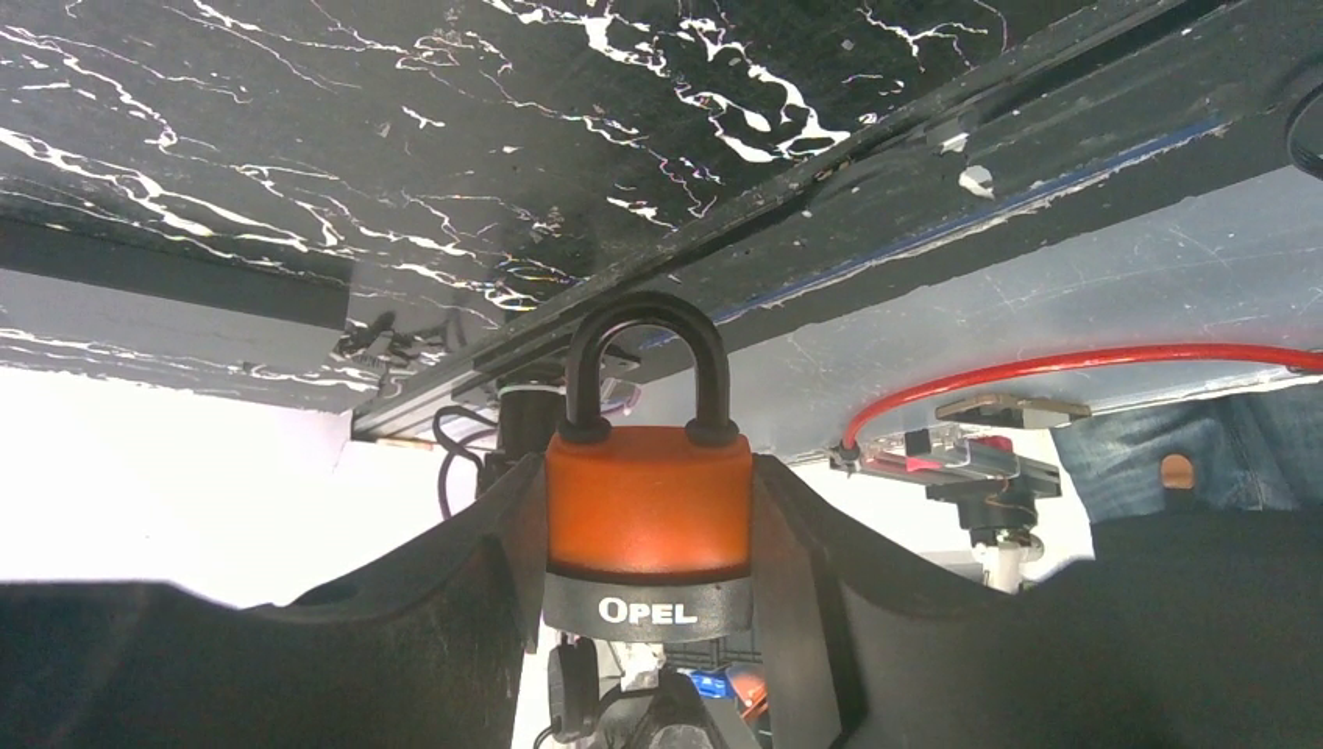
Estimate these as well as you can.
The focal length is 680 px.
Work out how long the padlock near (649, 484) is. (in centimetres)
7.0 centimetres
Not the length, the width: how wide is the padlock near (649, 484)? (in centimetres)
4.1 centimetres
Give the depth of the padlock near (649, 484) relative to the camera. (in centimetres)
13.2 centimetres
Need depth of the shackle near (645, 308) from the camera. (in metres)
0.132 metres
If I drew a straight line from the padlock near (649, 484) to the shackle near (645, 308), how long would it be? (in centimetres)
3.4 centimetres
